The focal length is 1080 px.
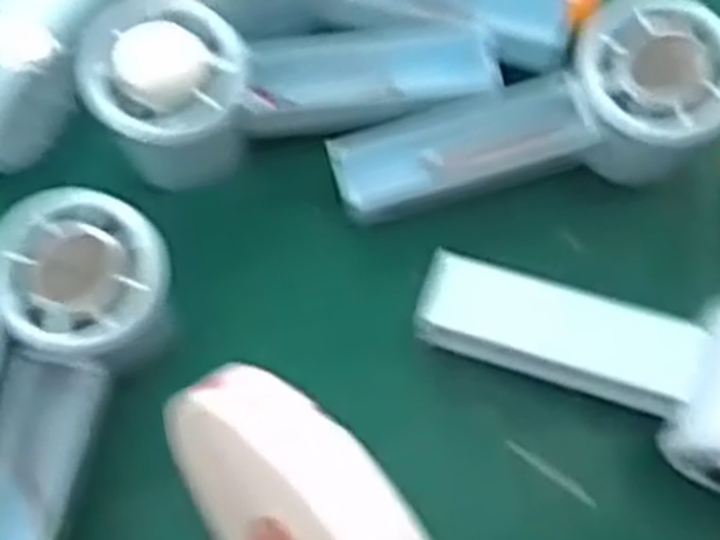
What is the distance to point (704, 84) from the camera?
1.282 ft

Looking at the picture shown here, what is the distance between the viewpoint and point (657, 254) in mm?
432

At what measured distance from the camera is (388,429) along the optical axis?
0.428 meters

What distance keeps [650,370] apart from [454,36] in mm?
151

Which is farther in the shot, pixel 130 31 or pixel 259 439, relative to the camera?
pixel 130 31

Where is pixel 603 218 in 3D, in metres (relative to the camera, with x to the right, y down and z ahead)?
(0.099, -0.021, 0.440)

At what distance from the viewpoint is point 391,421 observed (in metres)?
0.428

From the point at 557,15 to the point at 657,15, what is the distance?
42 millimetres

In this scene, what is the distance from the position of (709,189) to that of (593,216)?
47 millimetres

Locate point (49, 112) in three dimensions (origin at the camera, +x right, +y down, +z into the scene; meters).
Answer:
(-0.121, -0.062, 0.416)

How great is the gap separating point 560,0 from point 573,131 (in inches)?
2.22

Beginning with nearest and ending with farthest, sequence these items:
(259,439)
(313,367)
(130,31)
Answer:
1. (259,439)
2. (130,31)
3. (313,367)

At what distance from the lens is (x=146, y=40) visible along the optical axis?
0.386 m

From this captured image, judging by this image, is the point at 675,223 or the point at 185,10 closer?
the point at 185,10

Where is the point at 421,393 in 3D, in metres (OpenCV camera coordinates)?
(0.024, 0.049, 0.426)

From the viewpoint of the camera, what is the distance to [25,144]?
417 mm

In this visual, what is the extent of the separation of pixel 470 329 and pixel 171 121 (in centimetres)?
13.3

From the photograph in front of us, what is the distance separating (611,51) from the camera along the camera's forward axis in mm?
396

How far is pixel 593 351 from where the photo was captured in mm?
393

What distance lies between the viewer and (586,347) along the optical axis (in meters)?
0.393

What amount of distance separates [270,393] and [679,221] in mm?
214

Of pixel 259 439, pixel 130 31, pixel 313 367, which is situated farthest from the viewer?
pixel 313 367
